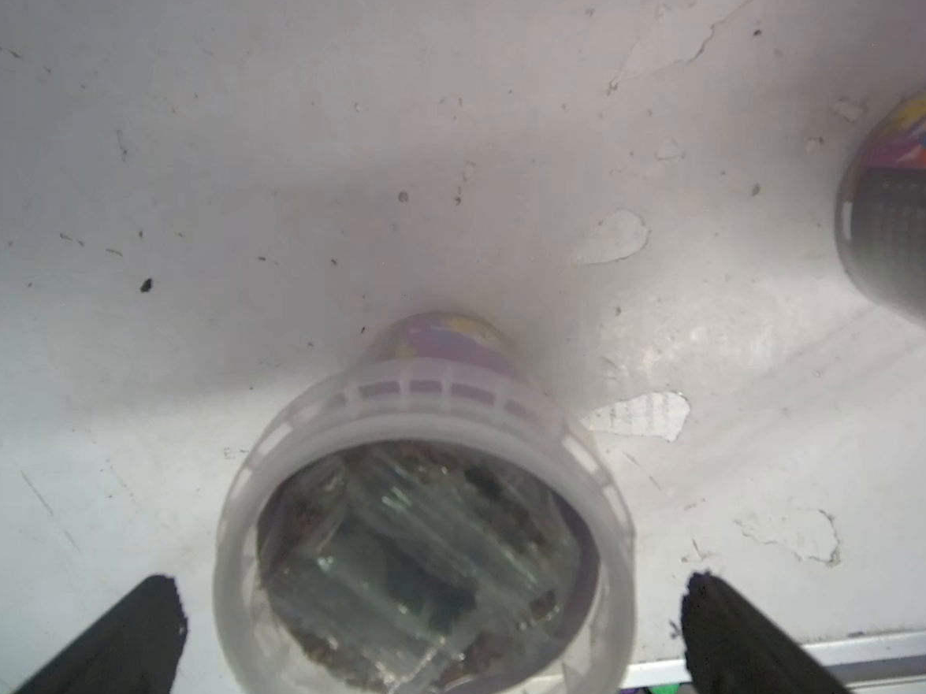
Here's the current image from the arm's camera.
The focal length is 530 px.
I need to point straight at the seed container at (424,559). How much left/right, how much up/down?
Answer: Left: 0.002 m, up: 0.014 m.
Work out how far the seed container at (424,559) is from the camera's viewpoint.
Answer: Around 0.088 m.
